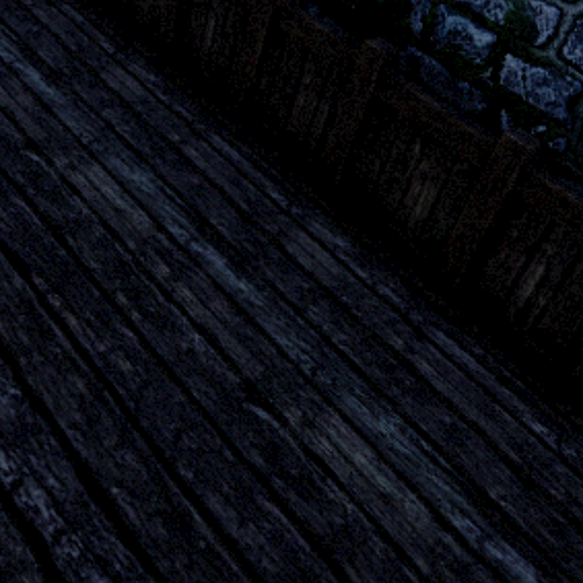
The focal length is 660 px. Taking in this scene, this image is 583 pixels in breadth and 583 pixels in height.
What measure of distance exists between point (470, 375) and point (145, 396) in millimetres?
1638

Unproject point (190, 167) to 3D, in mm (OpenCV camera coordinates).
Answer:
(-617, -791, 4113)

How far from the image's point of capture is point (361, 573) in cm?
263

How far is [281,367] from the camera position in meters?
3.20

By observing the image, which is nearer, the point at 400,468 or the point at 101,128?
the point at 400,468

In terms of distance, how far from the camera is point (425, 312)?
3735 millimetres

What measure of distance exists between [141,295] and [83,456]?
2.76 feet

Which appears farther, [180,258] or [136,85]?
[136,85]

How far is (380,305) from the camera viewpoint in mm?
3675

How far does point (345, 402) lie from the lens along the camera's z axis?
3152 millimetres

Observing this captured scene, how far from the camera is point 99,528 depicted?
8.26ft

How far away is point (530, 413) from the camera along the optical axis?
340 cm

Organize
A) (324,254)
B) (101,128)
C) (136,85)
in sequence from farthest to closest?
(136,85)
(101,128)
(324,254)

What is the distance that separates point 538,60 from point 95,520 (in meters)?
2.91

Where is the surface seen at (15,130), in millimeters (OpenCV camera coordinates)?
(-1598, -964, 3919)

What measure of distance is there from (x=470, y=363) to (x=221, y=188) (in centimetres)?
179

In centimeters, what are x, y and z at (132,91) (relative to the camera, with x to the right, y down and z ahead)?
(-110, -142, 457)

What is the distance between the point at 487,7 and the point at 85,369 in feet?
8.94

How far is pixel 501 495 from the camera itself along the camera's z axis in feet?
9.90

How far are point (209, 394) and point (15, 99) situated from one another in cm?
241

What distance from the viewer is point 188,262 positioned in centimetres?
353

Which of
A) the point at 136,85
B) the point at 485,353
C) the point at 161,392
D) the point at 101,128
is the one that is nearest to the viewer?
the point at 161,392

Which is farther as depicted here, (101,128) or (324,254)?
(101,128)
